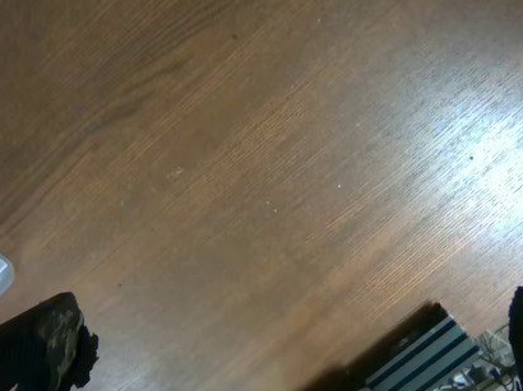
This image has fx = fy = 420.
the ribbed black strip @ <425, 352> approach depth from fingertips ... 21.0 cm
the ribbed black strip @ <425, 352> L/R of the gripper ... Right
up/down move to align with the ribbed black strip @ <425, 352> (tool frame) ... Down 25.2 cm
